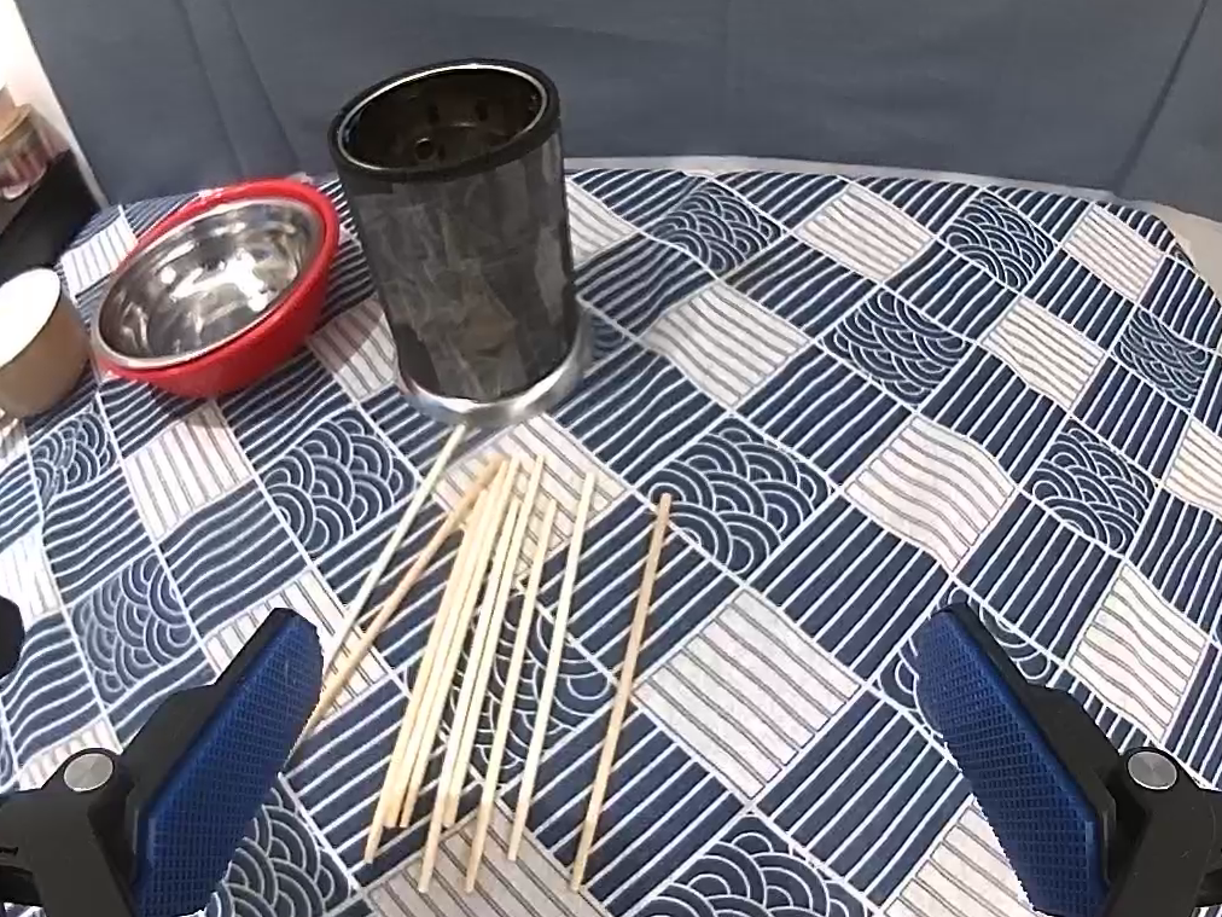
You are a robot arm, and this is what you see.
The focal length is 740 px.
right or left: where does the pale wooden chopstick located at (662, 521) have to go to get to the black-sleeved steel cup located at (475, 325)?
Left.
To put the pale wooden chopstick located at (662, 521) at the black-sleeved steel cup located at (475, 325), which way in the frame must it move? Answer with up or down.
Up.
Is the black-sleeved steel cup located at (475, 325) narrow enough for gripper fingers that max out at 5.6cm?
No.
